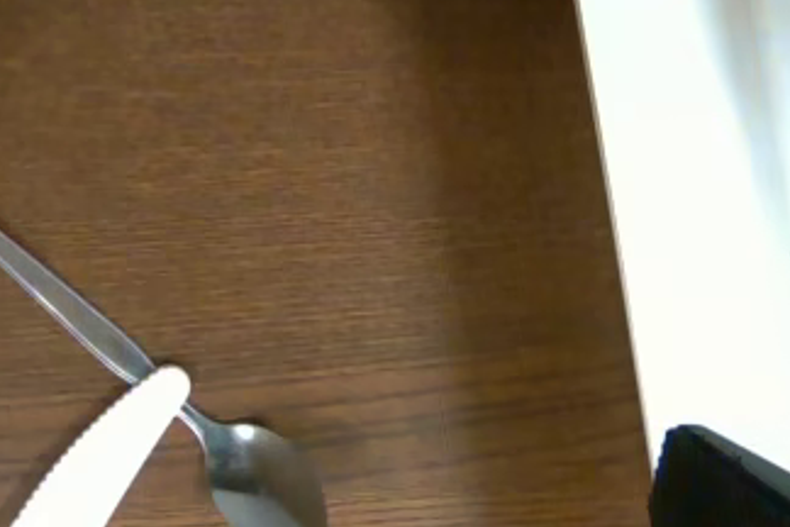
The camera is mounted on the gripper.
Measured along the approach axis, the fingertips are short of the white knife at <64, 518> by 0.085 m.
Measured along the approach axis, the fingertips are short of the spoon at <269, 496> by 0.083 m.
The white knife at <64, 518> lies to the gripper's left.
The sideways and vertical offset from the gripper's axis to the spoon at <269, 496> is 0.004 m to the left and 0.093 m down.
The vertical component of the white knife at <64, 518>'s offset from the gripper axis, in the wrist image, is 0.104 m down.
